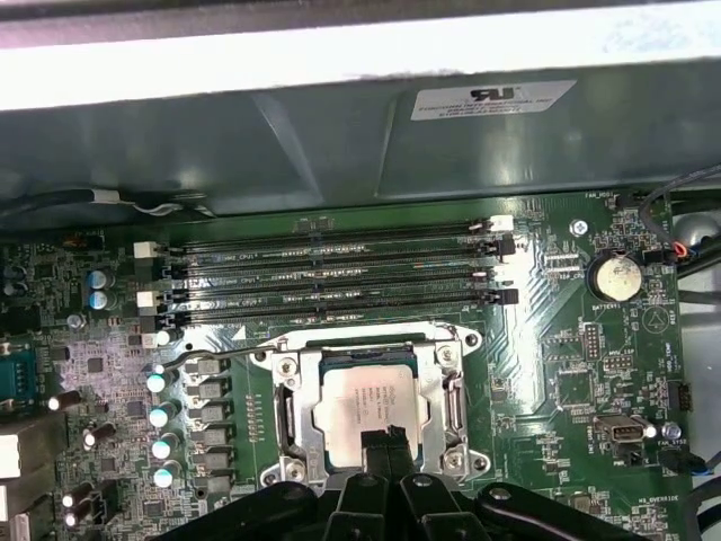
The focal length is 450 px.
distance from camera to the cpu at x=366, y=397? Roughly is fine. 19 cm from the camera.
How far is the spot at pixel x=270, y=324 from me, looking through this camera? Roughly is fine. Its depth is about 20 cm.
What distance separates the spot at pixel x=312, y=451 from the camera? Roughly is fine. Depth: 19 cm.
the socket at x=291, y=389 further than 30 cm from cam nope
Range to the thin lever at x=227, y=355? Roughly is fine. I'd estimate 20 cm.
